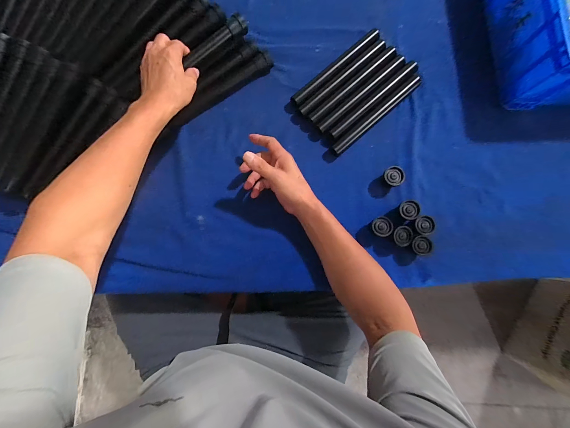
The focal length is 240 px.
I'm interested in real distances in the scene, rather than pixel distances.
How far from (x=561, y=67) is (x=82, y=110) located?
30.78 inches

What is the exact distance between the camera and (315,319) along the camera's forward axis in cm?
51.4

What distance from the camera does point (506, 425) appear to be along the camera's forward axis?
98.4 centimetres

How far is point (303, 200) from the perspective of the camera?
38.4cm

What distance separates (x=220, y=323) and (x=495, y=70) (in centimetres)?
78.0

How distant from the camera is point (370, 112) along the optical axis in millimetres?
456

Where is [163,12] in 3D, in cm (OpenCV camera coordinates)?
(-22.7, -37.8, 44.9)

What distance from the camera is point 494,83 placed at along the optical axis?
0.499 metres

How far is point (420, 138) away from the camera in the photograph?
46.8 centimetres

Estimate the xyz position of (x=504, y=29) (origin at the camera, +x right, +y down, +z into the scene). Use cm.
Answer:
(41.7, -35.1, 45.6)

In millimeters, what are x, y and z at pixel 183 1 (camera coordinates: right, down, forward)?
(-189, -397, 448)

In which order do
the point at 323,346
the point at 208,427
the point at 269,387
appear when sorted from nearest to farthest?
the point at 208,427 < the point at 269,387 < the point at 323,346

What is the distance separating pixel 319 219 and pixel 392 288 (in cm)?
15.5

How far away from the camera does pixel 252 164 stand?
365 millimetres

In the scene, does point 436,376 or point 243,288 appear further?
point 243,288

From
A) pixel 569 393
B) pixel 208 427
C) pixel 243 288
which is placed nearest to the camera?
pixel 208 427

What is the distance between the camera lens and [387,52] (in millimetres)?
462

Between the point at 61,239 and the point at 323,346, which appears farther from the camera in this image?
the point at 323,346

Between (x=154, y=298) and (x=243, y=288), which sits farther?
(x=154, y=298)

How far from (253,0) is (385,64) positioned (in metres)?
0.318

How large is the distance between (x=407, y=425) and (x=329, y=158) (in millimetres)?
388

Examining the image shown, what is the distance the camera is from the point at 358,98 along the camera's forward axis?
1.502 feet

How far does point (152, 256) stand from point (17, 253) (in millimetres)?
216
